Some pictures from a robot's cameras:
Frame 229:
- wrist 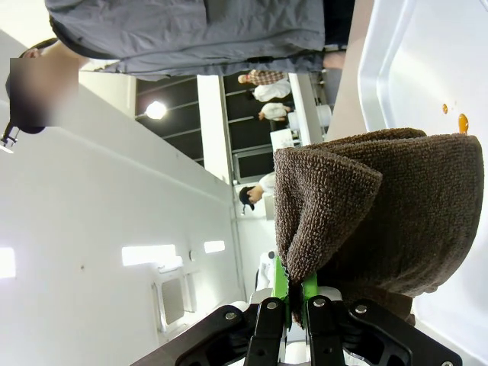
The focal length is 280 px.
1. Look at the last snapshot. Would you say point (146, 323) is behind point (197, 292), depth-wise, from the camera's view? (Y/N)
N.
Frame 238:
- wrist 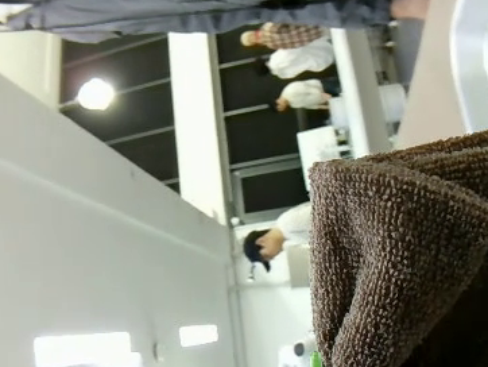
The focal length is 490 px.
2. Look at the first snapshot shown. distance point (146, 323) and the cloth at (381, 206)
The distance is about 2.77 m.
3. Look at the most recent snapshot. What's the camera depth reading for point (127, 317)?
Point (127, 317) sits about 3.27 m away.
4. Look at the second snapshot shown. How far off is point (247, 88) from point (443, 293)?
About 6.27 m apart.
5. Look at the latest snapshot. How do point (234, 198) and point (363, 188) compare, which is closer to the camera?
Looks like point (363, 188).
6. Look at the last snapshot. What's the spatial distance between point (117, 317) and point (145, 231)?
roughly 0.91 m
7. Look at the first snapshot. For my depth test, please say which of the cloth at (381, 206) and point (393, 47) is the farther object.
That would be point (393, 47).
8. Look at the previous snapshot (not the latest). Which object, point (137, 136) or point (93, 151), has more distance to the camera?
That's point (137, 136).
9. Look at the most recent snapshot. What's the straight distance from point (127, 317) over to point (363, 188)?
3.41 m
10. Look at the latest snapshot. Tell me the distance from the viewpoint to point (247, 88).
About 6.24 m from the camera.
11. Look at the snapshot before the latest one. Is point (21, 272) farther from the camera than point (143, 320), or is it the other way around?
point (143, 320)
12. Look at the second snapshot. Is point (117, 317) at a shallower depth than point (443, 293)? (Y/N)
N.
